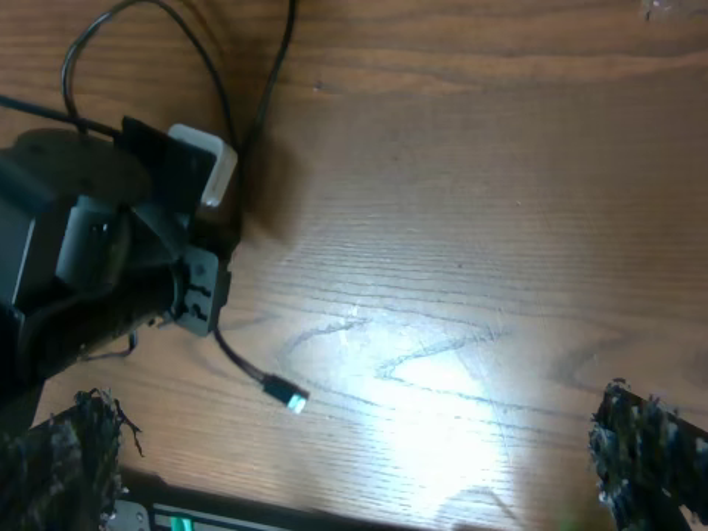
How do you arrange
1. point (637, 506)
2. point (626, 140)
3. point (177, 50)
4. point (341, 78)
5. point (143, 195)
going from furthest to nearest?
point (177, 50) → point (341, 78) → point (626, 140) → point (143, 195) → point (637, 506)

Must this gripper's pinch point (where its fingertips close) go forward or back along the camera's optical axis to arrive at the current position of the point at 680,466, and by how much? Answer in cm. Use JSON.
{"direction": "back", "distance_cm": 2.3}

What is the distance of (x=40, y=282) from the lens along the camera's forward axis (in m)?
0.20

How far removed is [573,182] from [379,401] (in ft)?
0.77

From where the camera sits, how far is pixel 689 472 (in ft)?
0.23

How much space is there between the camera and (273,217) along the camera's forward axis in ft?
1.31

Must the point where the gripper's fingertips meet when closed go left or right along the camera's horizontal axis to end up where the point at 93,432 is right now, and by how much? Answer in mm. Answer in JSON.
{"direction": "left", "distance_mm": 46}

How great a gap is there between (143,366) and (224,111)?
26.2 cm

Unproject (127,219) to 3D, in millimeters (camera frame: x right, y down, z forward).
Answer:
(-103, -21, 214)

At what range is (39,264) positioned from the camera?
192mm

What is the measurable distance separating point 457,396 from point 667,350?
0.512ft

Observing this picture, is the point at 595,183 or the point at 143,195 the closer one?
the point at 143,195

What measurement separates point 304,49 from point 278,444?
34.8 cm

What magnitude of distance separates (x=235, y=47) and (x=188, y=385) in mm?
310

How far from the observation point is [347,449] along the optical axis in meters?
0.43

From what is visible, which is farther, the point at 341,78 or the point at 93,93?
the point at 93,93

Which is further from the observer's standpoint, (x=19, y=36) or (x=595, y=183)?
(x=19, y=36)

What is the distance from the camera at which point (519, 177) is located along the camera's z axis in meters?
0.35

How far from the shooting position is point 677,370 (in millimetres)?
351

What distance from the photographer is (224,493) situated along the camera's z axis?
1.583 ft

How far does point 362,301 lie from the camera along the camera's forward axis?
1.304 feet

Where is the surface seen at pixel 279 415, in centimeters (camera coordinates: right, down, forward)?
(-6.9, 13.9, 44.4)

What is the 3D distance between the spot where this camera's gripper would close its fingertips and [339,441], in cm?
36.2

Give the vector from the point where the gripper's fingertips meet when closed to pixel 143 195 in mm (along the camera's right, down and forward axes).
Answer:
(-97, -67, 127)

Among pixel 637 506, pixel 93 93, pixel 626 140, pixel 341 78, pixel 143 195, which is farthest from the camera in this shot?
pixel 93 93

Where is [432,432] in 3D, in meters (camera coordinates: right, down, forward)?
(0.067, 0.143, 0.410)

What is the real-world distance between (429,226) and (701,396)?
232mm
